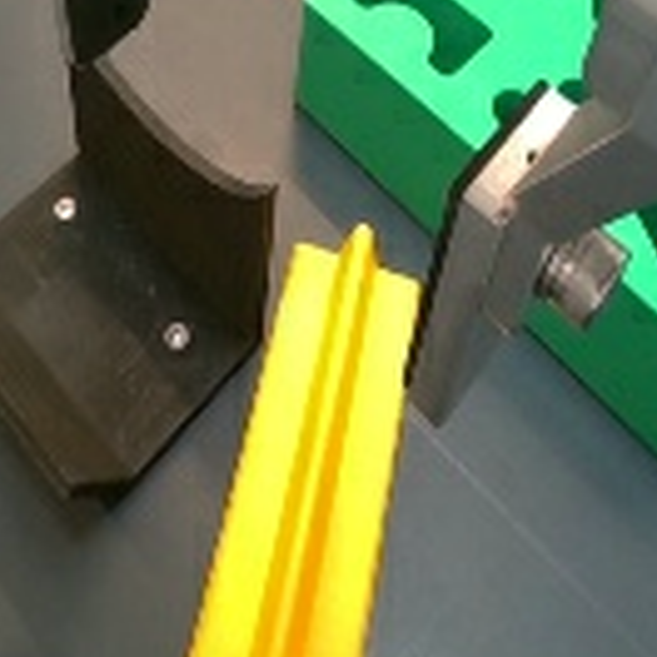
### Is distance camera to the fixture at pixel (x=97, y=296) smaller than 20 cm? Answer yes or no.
No.

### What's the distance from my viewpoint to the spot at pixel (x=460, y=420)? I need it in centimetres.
33.9 cm.

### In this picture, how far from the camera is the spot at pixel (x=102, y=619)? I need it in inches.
10.9 in.

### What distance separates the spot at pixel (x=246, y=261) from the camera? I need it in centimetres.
30.9 cm.

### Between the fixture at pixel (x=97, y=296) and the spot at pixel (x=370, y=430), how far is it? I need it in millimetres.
130 mm.

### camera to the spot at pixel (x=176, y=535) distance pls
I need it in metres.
0.297 m.

